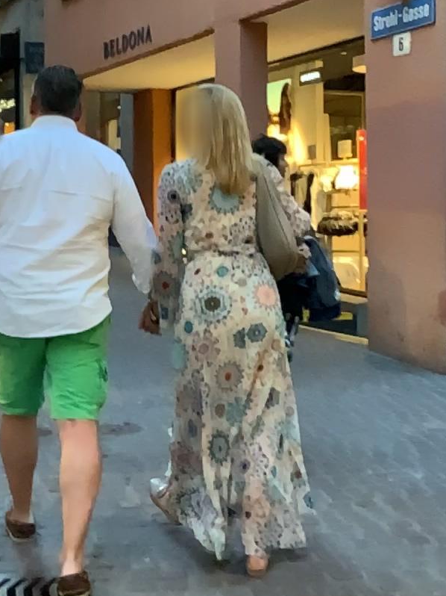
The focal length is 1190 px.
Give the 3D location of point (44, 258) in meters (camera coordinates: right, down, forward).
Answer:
(-0.59, -0.13, 3.98)

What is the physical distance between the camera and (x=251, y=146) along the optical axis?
4208 mm

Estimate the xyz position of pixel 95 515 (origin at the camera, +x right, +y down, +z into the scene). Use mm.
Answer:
(-502, 848, 4770)

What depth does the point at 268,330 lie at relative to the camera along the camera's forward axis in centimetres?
413

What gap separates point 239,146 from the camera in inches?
165

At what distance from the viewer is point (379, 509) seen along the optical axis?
4.72 meters

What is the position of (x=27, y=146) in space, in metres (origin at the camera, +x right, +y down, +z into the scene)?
(-0.66, -0.52, 4.04)

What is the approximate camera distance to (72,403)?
13.2 ft

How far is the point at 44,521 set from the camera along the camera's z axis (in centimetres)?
410

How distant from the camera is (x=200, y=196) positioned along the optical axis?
4159mm

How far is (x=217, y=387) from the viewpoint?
4.17m

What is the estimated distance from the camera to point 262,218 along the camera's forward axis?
417 centimetres
